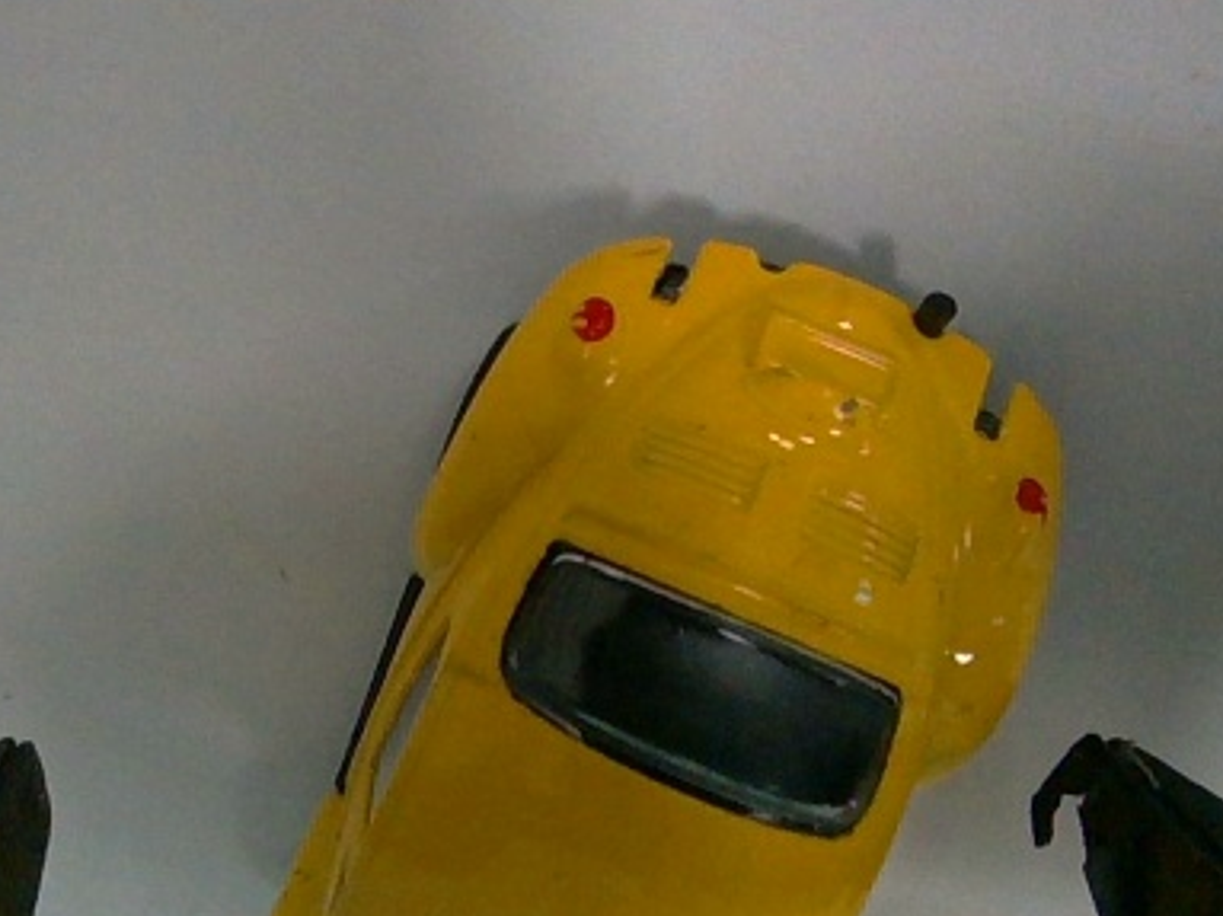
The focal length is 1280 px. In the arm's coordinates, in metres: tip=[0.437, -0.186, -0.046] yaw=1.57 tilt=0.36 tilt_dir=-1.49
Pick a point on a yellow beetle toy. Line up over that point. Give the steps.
Yellow beetle toy: pixel (681, 786)
Spot straight below the gripper: (535, 749)
Gap right in the picture ≈ 0.013 m
Gap up in the picture ≈ 0.011 m, after correcting for the viewing angle (in raw pixels, the point is below the landing spot)
Picture right, in the arm's axes = (cos(yaw), sin(yaw)) = (cos(1.57), sin(1.57)) = (0.001, 1.000)
Picture up, in the arm's axes = (-sin(yaw), cos(yaw)) = (-1.000, 0.001)
Move = gap right * picture right + gap up * picture up = 0.013 * (0.001, 1.000) + 0.011 * (-1.000, 0.001) = (-0.011, 0.013) m
Goal = tip + move = (0.437, -0.186) + (-0.011, 0.013) = (0.426, -0.173) m
Length of the move = sqrt((-0.011)^2 + 0.013^2) = 0.017 m
Lined up already (within 0.02 m)? 0.017 < 0.02, so yes
